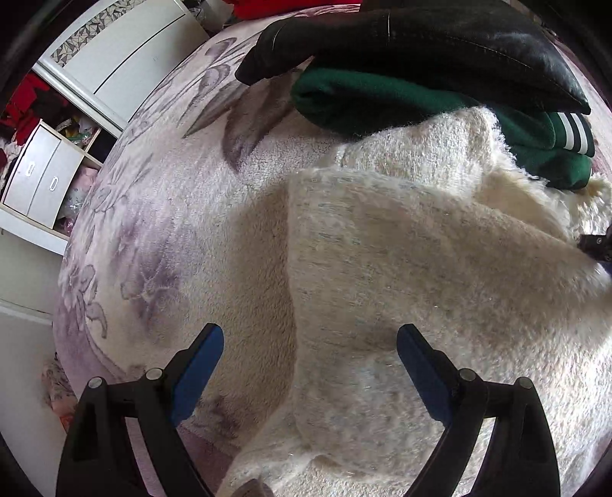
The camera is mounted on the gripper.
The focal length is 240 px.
Question: How far from the camera would you say the spot at column 151, row 273 is? Reply in plain English.
Answer: It's 10.0 inches away.

Question: At what distance from the camera does the spot at column 381, row 202 appear? Reply in plain English.
Answer: Approximately 4.8 inches.

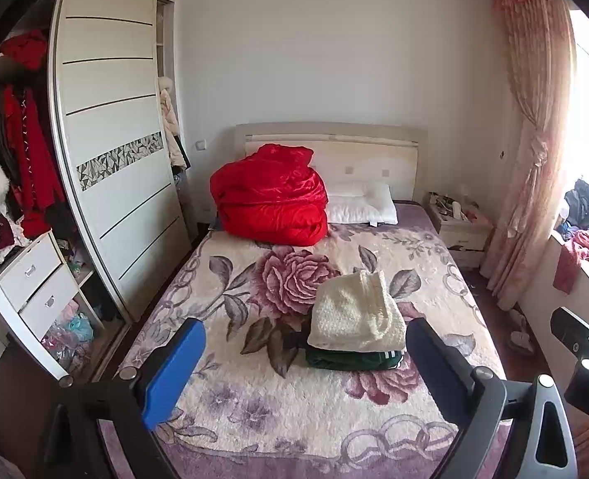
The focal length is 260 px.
Question: How far from the camera would you say the spot at column 352, row 260 is? Reply in plain English.
Answer: It's 51.1 inches away.

Question: At what distance from the camera does the spot at column 354, row 275 appear? Reply in plain English.
Answer: Approximately 33.0 inches.

